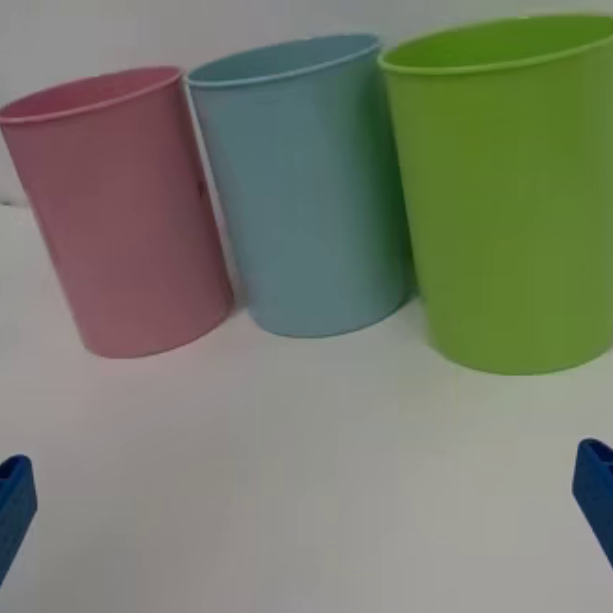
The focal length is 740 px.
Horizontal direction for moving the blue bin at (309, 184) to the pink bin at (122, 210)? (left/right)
left
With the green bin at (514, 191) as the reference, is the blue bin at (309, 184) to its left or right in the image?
left
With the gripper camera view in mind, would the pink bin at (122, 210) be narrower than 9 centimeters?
nope
